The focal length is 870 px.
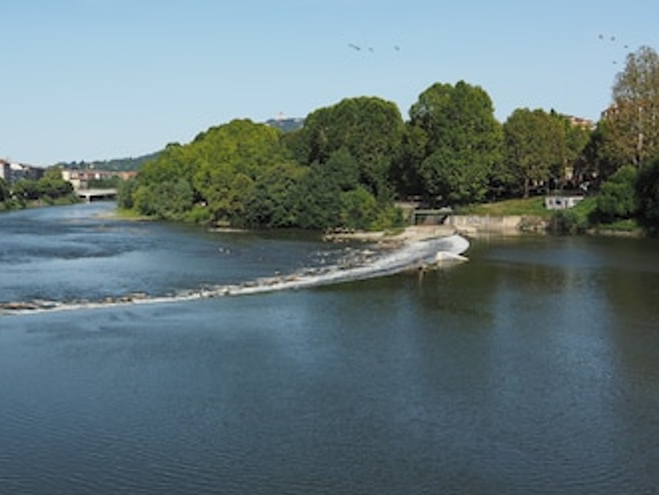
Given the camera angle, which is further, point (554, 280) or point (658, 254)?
point (658, 254)

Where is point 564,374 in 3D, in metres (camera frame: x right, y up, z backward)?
(7.12, -3.85, -27.55)

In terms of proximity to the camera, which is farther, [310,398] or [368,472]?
[310,398]

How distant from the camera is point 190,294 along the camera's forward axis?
44.4 metres

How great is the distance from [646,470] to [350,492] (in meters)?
6.46

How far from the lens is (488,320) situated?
3751 cm

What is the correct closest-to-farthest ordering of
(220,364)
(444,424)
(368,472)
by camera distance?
(368,472)
(444,424)
(220,364)

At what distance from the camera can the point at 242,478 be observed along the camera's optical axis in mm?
17711

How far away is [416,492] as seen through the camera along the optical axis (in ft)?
56.8

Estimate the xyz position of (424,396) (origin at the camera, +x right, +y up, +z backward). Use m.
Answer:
(2.57, -4.07, -24.48)

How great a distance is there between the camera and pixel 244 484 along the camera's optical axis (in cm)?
1740

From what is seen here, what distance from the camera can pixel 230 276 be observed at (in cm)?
5179

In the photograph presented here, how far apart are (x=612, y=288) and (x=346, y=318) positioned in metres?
17.3

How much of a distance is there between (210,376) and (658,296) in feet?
87.6

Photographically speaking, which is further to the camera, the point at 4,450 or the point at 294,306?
the point at 294,306

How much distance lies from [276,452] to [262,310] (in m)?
20.0

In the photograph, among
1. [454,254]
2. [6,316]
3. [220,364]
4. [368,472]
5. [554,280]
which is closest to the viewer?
[368,472]

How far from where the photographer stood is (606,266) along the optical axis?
57.8 metres

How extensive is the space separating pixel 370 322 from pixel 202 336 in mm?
7479

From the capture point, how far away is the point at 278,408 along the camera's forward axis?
2283 cm

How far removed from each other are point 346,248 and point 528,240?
60.8 feet

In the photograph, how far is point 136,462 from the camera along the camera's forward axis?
18501 millimetres

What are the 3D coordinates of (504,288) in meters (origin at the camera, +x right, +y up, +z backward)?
(9.32, -2.16, -47.93)
